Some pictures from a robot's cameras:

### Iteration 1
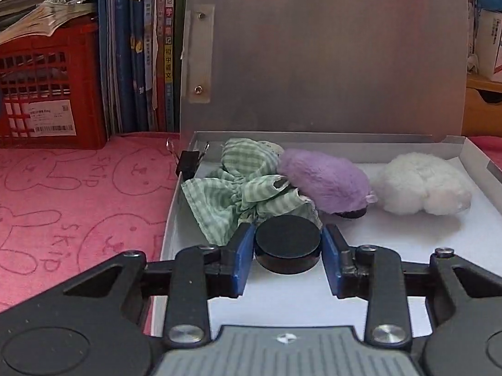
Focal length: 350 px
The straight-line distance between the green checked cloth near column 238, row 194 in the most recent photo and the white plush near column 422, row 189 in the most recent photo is 14.5 centimeters.

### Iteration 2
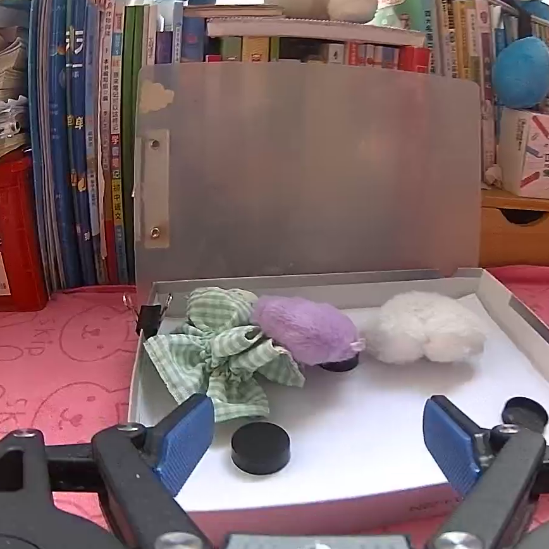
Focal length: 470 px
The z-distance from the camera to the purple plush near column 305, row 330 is 27.5 centimeters.
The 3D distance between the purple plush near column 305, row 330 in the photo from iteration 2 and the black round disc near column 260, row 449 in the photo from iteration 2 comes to 7.3 centimeters.
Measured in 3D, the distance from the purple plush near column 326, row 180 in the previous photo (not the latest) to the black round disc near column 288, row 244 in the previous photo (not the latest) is 9.3 centimeters.
